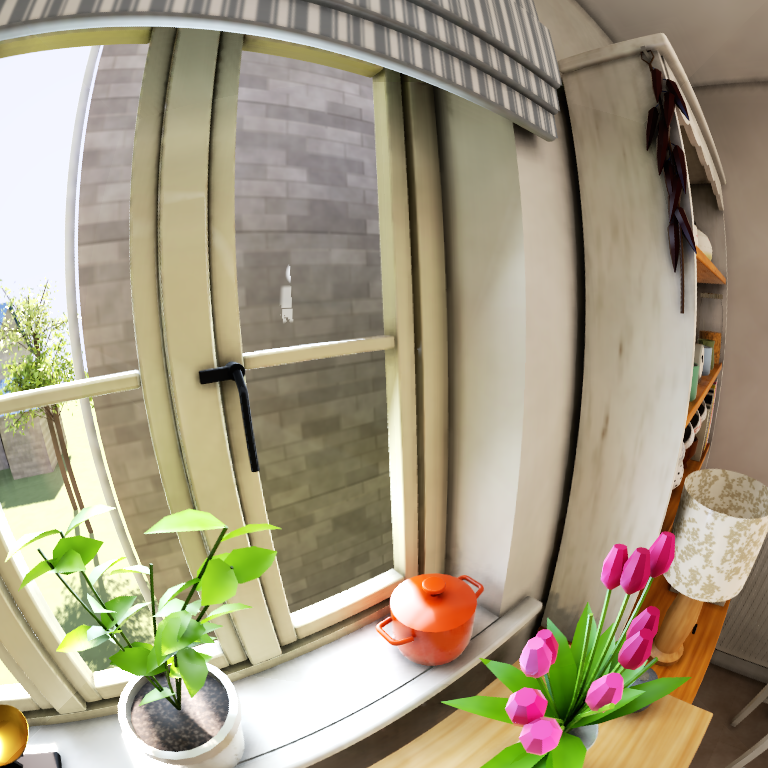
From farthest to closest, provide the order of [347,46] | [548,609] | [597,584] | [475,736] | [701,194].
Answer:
1. [701,194]
2. [548,609]
3. [597,584]
4. [475,736]
5. [347,46]

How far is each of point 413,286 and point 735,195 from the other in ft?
4.277

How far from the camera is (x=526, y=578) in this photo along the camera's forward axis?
677 millimetres

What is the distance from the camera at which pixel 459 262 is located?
1.978ft

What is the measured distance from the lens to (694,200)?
92.2 centimetres

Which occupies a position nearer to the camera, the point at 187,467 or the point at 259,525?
the point at 259,525

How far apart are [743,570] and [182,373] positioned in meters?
0.925

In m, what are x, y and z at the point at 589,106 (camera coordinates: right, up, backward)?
(0.357, 0.482, -0.479)

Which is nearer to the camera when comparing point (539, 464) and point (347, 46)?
point (347, 46)

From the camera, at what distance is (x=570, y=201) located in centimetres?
56.8

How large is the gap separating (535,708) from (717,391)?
1347 millimetres

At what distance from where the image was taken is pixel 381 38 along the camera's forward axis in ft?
0.883

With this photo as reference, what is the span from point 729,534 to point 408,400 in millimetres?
608

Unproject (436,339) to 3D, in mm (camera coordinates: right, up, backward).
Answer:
(88, 75, -639)

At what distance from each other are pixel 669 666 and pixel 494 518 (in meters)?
0.601

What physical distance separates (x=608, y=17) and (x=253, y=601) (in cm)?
162.7

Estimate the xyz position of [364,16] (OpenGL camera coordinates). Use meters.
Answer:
(-0.019, 0.353, -0.249)

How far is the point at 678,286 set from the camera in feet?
1.476

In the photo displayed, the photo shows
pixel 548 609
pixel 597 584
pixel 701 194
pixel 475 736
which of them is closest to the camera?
pixel 475 736

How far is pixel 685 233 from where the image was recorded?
15.93 inches

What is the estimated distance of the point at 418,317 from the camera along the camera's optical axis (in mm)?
620

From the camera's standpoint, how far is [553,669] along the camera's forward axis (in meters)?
0.335

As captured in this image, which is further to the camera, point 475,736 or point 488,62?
point 475,736
